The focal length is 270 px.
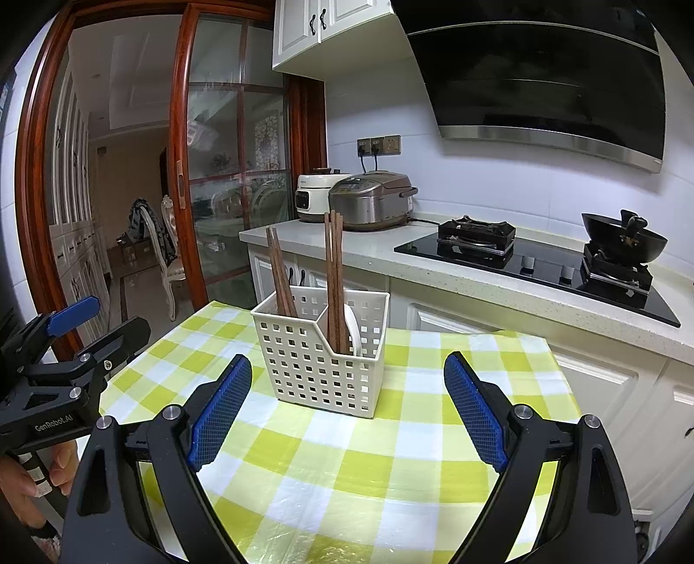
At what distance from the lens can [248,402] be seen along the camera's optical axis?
34.8 centimetres

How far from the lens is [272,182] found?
1392 mm

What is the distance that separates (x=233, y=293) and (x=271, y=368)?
1166 millimetres

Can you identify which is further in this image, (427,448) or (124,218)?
(124,218)

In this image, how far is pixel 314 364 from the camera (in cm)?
30.2

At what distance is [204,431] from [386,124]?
1.35 meters

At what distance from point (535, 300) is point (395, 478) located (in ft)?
1.31

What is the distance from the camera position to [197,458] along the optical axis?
63 millimetres

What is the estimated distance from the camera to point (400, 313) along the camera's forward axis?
2.275 ft

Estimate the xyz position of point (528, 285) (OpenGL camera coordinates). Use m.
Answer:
(0.368, 0.003, -0.461)

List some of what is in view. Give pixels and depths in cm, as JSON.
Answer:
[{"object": "checked tablecloth", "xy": [347, 469], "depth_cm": 25.2}, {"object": "white spoon", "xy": [354, 328], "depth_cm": 33.1}]

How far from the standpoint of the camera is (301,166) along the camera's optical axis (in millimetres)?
1425

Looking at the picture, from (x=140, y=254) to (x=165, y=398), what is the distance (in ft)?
17.94

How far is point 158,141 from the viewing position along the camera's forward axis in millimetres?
3624

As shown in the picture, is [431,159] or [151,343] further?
[151,343]

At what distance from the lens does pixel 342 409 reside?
0.33m

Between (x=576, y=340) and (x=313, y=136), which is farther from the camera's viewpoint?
(x=313, y=136)

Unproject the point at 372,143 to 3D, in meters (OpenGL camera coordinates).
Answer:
(0.117, 0.718, -1.207)
